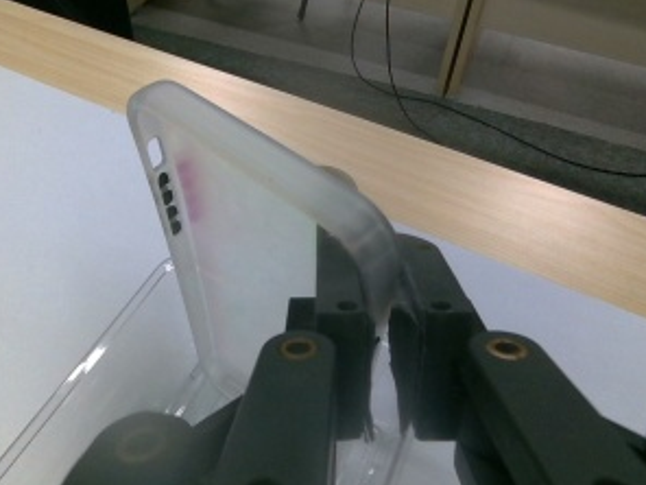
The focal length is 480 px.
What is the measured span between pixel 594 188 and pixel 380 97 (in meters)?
0.680

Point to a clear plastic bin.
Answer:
(81, 381)

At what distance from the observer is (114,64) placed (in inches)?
15.86

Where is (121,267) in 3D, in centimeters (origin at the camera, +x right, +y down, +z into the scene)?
(-10.6, 1.3, 25.0)

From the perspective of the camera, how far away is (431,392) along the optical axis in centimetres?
7.5

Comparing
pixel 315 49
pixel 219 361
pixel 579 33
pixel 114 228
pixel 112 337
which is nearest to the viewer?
pixel 219 361

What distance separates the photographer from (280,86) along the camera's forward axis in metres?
1.514

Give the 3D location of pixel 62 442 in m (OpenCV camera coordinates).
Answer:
(-0.108, 0.083, 0.197)

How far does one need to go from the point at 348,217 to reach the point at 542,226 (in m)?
0.269

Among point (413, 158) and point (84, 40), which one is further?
point (84, 40)

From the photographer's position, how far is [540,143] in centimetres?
139.6

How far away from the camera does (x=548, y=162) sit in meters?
1.350

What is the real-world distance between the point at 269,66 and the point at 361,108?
357 mm

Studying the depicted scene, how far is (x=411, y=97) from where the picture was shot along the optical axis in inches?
59.11

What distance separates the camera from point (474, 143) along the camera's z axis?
4.548 ft

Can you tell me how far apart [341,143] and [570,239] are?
0.170 meters

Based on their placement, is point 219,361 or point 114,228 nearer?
point 219,361

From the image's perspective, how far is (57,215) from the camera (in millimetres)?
270
